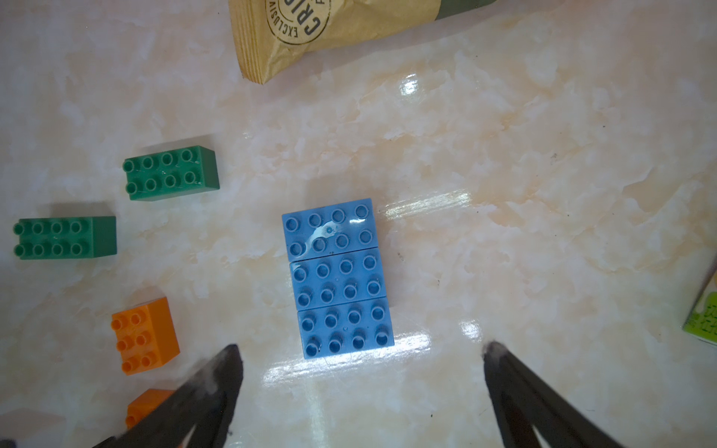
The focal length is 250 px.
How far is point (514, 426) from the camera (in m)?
0.082
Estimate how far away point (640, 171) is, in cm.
19.9
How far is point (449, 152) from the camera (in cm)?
20.8
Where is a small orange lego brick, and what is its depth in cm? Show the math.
Pixel: (148, 346)
Edge pixels: (137, 307), (153, 368)
Span in the image = sqrt((153 - 137)^2 + (368 - 307)^2) = 63 px
Actual span: about 4.7 cm
Distance from the camera = focal length * actual span / span in the image = 250 * 4.7 / 63 = 18.7 cm
